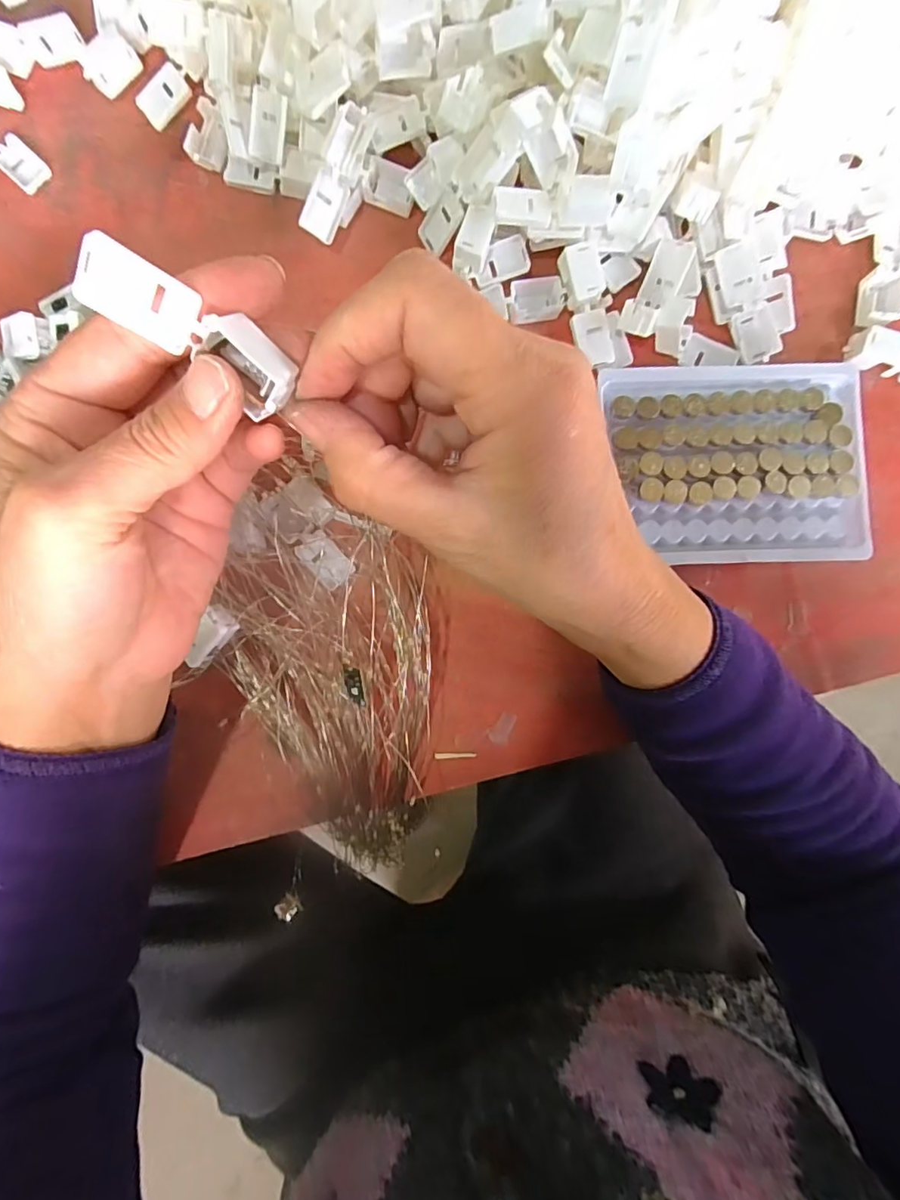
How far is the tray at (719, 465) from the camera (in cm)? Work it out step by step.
Endpoints: (615, 460), (865, 460)
True size ≈ 12.4 cm
Apparent size = 865 - 615 = 250 px
Focal length ≈ 530 px
Distance from the camera = focal length * true size / apparent size = 530 * 12.4 / 250 = 26.3 cm
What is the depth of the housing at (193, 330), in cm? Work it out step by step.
Endpoints: (78, 252), (292, 395)
True size ≈ 6.6 cm
Apparent size = sqrt((292 - 78)^2 + (395 - 252)^2) = 257 px
Distance from the camera = focal length * true size / apparent size = 530 * 6.6 / 257 = 13.6 cm
